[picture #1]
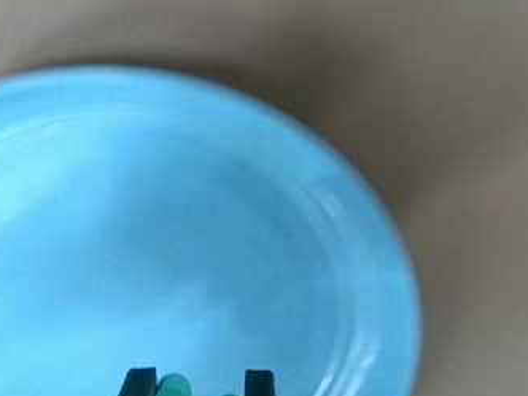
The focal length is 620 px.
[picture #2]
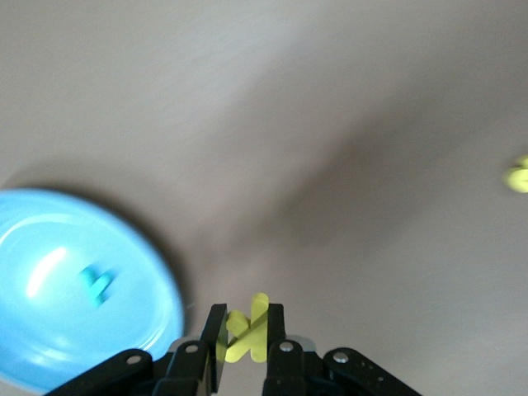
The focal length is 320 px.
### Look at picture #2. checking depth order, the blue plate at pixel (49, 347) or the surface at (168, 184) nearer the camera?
surface at (168, 184)

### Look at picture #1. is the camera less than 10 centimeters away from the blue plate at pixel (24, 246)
No.

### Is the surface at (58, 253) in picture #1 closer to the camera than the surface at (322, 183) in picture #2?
Yes.

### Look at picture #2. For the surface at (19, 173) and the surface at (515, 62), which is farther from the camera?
surface at (19, 173)

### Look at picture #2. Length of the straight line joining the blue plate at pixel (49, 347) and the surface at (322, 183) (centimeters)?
28

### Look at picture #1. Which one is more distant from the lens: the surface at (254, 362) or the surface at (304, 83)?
surface at (254, 362)

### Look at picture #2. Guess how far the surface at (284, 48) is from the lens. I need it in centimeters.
20

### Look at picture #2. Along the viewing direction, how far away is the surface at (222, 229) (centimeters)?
25

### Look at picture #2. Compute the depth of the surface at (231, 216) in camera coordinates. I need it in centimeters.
24

